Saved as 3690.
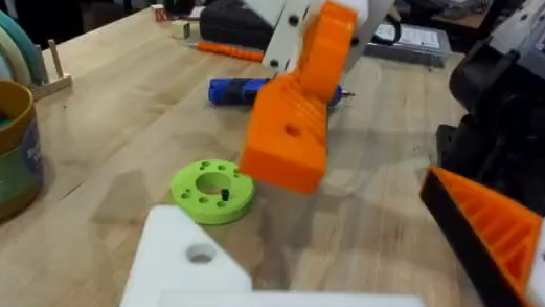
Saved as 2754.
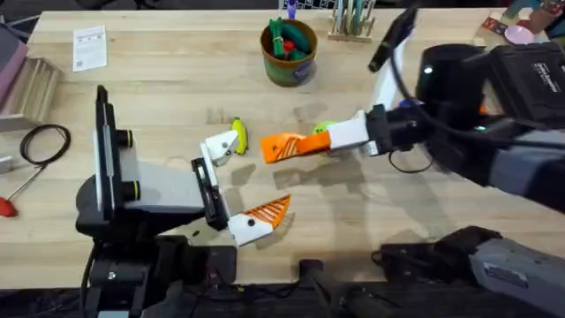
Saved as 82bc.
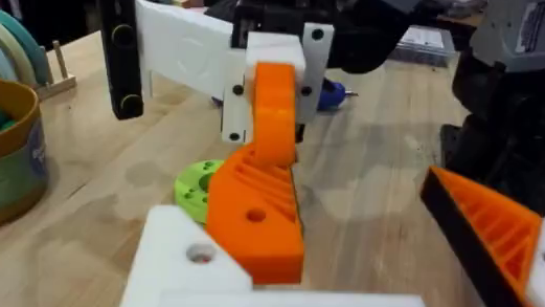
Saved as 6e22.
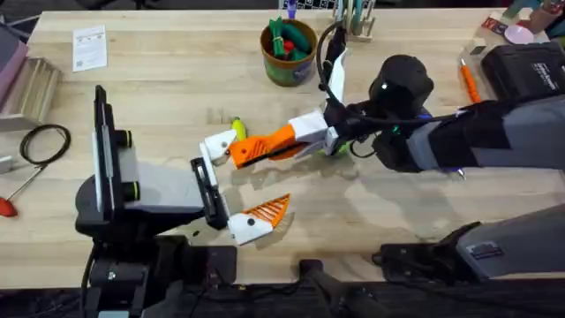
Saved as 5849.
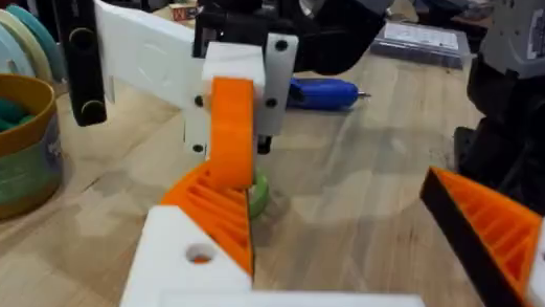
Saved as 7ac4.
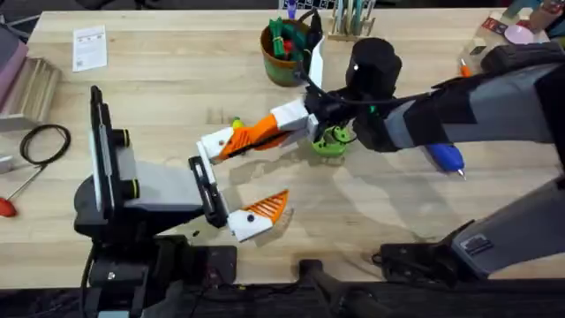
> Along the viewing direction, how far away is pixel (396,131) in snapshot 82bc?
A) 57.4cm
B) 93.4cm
A
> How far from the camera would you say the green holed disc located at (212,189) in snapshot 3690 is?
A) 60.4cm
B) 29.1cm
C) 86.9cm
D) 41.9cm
D
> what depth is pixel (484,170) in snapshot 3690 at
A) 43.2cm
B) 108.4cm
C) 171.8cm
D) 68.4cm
A
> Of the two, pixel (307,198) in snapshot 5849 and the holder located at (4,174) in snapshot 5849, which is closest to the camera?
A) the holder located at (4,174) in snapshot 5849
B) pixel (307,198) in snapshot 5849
A
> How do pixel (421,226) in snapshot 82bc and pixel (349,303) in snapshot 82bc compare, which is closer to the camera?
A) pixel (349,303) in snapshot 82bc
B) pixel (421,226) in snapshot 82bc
A
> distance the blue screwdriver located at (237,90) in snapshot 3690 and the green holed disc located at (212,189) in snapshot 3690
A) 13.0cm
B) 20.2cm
B
